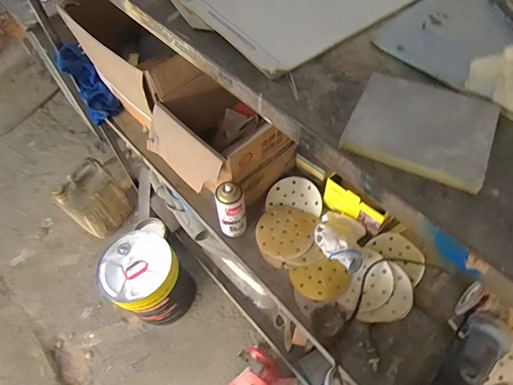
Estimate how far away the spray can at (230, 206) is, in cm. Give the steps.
Edge pixels: (225, 182), (235, 238)
Physical size ≈ 13.2 cm
Apparent size = √((235 - 225)² + (238 - 182)²) = 57 px
Focal length ≈ 370 px
Distance from the camera = focal length · physical size / apparent size = 370 · 13.2 / 57 = 85.7 cm
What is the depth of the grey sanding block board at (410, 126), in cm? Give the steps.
Edge pixels: (354, 108), (491, 151)
Physical size ≈ 13.0 cm
Apparent size = √((491 - 354)² + (151 - 108)²) = 144 px
Distance from the camera = focal length · physical size / apparent size = 370 · 13.0 / 144 = 33.4 cm
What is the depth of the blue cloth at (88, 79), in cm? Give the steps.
Edge pixels: (63, 44), (109, 117)
Physical size ≈ 27.1 cm
Apparent size = √((109 - 63)² + (117 - 44)²) = 86 px
Distance from the camera = focal length · physical size / apparent size = 370 · 27.1 / 86 = 116.6 cm
